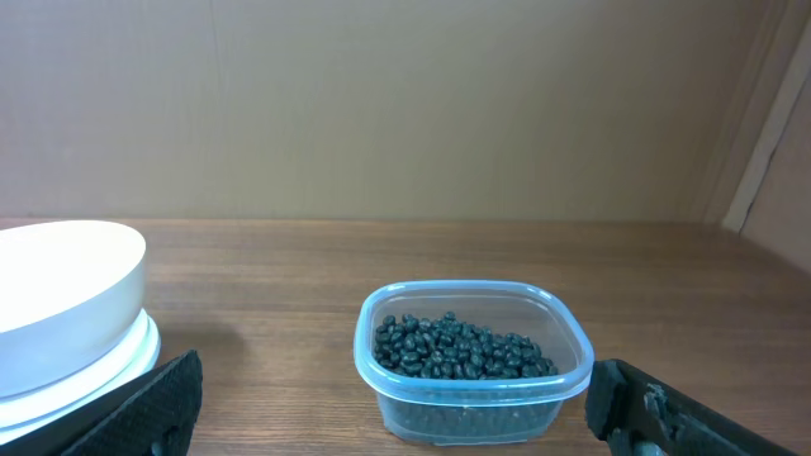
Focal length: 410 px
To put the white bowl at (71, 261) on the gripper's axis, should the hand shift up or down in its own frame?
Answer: In the gripper's own frame, the vertical direction toward the white bowl at (71, 261) is down.
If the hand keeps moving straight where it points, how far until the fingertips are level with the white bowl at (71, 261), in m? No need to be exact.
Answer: Estimated 0.24 meters.
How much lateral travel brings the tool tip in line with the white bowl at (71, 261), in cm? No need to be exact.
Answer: 30 centimeters left to line up with the white bowl at (71, 261).
